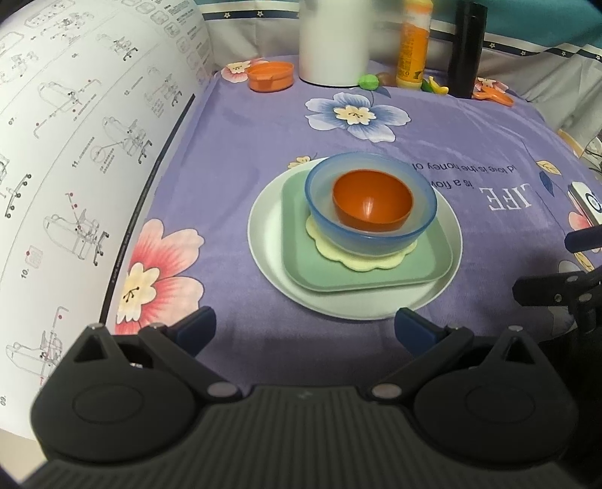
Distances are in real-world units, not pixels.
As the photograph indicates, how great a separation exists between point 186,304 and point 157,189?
0.180 m

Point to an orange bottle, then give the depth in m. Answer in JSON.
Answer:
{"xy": [412, 45], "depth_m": 0.403}

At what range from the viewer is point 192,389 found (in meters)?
0.061

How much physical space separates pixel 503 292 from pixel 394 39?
59.1 centimetres

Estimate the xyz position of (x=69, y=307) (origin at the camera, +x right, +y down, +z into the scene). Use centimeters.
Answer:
(-24.4, 6.9, 20.9)

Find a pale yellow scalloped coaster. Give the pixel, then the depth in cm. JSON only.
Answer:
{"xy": [361, 261], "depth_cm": 21.2}

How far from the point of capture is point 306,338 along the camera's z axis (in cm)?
19.1

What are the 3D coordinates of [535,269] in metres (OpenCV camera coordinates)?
(0.241, 0.029, 0.215)

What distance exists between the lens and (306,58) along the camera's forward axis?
1.501 ft

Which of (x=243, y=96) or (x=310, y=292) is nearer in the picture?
(x=310, y=292)

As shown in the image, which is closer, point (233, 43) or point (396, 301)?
point (396, 301)

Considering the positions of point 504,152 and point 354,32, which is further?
point 354,32

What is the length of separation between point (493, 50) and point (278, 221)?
0.675 m

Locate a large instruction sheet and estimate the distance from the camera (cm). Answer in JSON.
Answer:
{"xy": [75, 151], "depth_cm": 23.3}

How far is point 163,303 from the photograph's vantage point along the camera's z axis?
0.217 metres

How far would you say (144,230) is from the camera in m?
0.277

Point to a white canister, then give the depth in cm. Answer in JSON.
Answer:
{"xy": [333, 41], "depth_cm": 41.1}

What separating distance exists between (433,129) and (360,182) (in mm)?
252

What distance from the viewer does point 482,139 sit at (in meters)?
0.373

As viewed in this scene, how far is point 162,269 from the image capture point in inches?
9.42

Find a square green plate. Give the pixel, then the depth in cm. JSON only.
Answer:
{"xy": [301, 263], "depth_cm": 22.4}

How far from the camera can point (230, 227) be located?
266mm

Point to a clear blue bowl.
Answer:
(320,211)
